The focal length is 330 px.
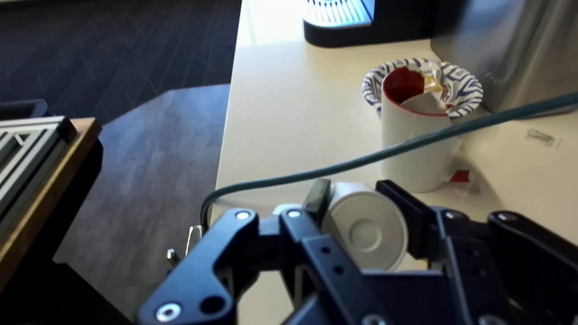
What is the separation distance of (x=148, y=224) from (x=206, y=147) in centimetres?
51.0

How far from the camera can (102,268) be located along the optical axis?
1.329m

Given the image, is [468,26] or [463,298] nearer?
[463,298]

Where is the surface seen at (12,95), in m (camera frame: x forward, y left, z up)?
(2.335, 1.960, 0.477)

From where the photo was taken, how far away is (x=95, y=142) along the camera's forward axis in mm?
688

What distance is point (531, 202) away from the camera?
0.337 m

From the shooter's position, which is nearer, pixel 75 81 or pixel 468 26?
pixel 468 26

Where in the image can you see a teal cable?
[316,173]

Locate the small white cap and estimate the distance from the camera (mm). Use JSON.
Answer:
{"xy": [368, 230], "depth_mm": 139}

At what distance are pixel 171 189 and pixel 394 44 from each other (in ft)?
4.267

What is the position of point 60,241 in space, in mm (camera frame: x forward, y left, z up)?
(579, 403, -137)

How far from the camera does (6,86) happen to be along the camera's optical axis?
7.986 ft

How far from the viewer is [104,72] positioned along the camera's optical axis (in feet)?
8.066

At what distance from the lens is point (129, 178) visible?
1.674 meters

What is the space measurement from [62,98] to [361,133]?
8.181 ft

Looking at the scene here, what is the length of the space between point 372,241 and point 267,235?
49 mm

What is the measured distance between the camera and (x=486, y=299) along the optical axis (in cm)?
7.5

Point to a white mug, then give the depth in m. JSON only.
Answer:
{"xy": [415, 170], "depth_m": 0.337}

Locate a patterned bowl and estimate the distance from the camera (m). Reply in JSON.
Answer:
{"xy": [467, 88], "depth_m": 0.432}

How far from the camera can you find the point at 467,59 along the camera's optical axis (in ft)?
1.561

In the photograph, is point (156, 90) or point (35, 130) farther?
point (156, 90)
